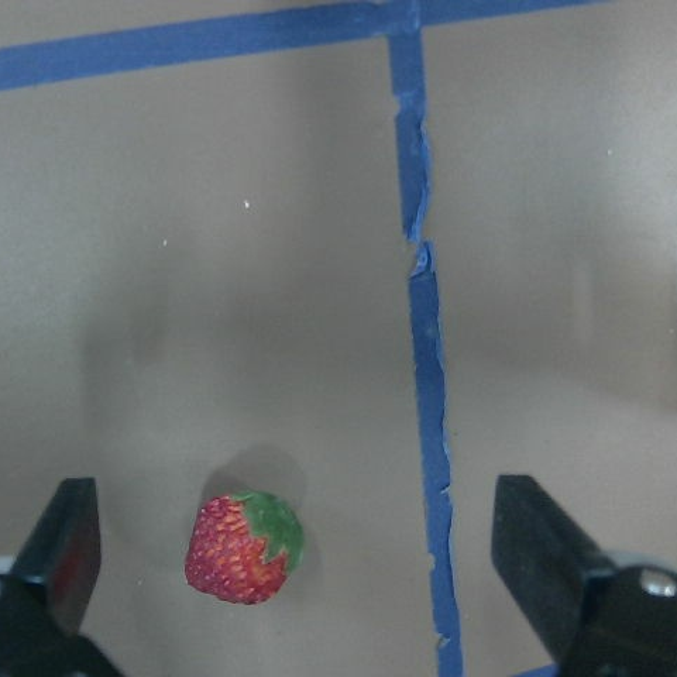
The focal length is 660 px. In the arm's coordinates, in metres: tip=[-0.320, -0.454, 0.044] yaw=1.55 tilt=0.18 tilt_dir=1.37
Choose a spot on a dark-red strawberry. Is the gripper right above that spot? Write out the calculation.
Dark-red strawberry: at (246, 543)
Where the gripper would land: (260, 426)
Error right in the image ≈ -0.008 m
Error up in the image ≈ -0.025 m
Image right, in the arm's axes = (cos(yaw), sin(yaw)) = (cos(1.55), sin(1.55)) = (0.021, 1.000)
Image up, in the arm's axes = (-sin(yaw), cos(yaw)) = (-1.000, 0.021)
Move = error right · image right + error up · image up = -0.008 · (0.021, 1.000) + (-0.025) · (-1.000, 0.021) = (0.025, -0.009) m
New position = tip + move = (-0.320, -0.454) + (0.025, -0.009) = (-0.295, -0.463) m
Distance to move = √(0.025² + (-0.009)²) = 0.027 m
Lined up (within 0.02 m)? 0.027 ≥ 0.02, so no
